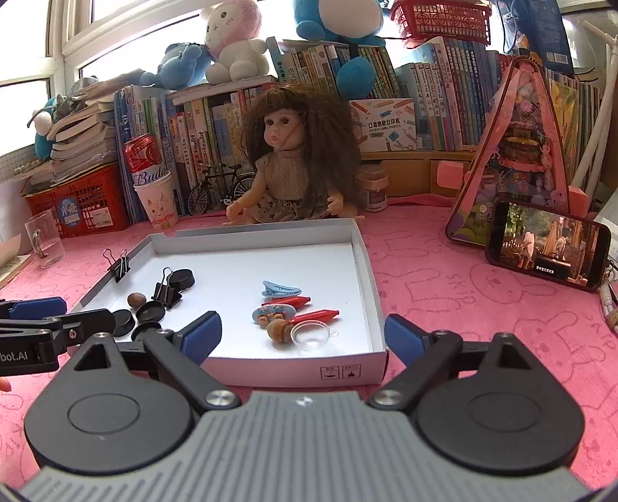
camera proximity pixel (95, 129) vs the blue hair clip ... The blue hair clip.
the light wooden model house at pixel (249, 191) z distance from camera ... Not in frame.
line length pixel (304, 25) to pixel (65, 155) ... 59 centimetres.
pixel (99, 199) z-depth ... 52 centimetres.
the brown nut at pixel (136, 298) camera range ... 27 centimetres.
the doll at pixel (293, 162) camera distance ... 43 centimetres.
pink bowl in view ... False.
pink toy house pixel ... (513, 162)
